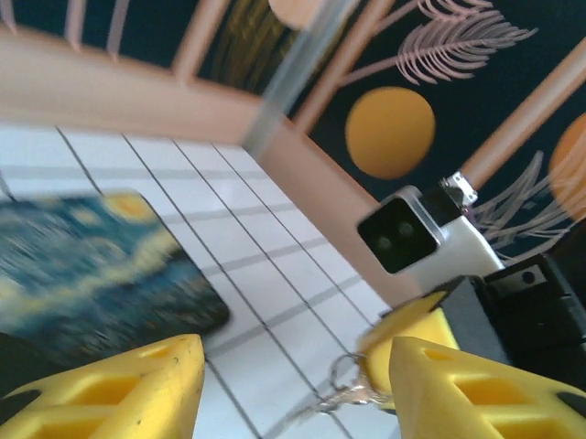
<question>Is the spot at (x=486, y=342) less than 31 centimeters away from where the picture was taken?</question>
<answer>yep</answer>
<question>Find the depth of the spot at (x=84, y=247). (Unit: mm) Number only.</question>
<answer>292</answer>
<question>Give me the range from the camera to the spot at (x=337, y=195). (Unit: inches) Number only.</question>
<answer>31.1</answer>
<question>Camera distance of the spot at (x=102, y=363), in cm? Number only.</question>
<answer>7.4</answer>
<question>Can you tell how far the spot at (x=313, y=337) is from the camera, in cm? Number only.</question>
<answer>49.6</answer>
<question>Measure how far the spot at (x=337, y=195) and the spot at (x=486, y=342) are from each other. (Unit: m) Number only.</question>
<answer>0.645</answer>
